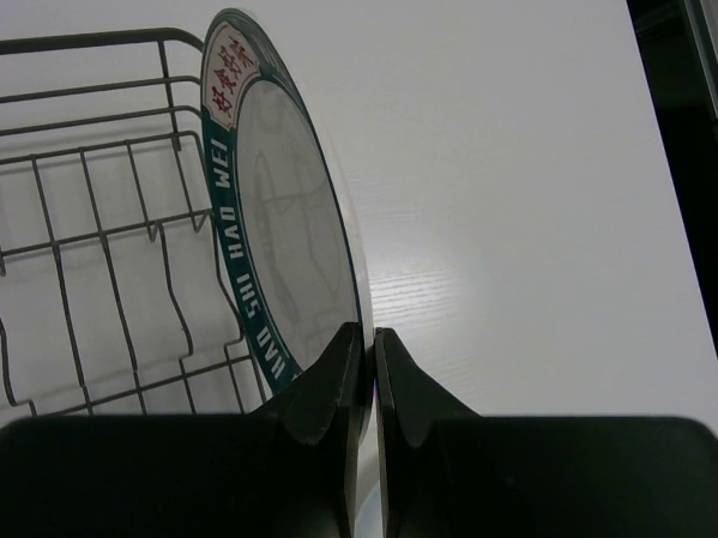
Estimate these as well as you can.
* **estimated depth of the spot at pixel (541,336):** 16.3 inches
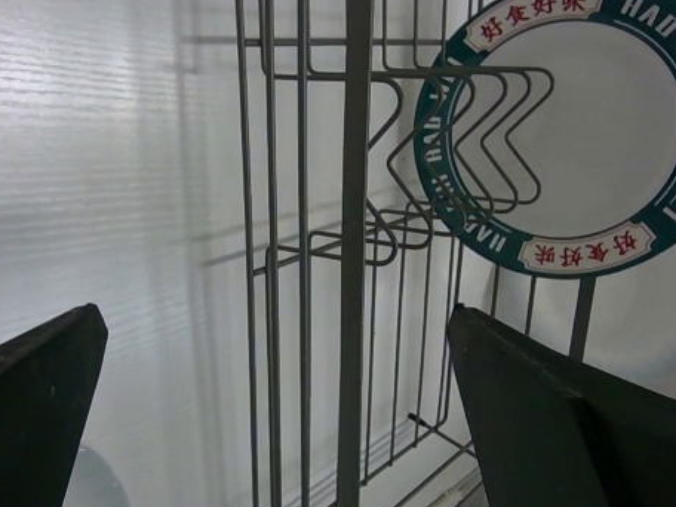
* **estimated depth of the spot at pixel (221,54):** 10.7 inches
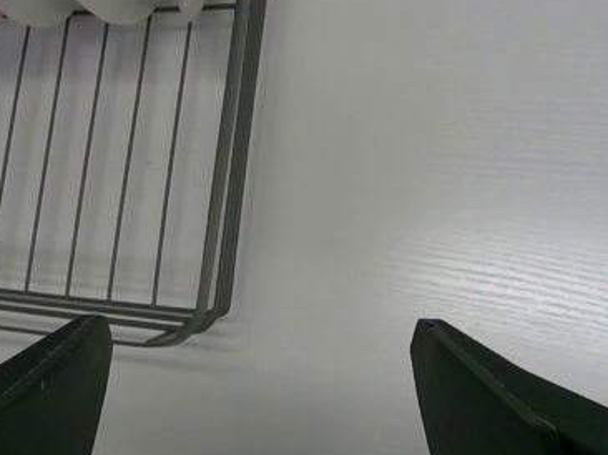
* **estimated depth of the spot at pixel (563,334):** 13.8 inches
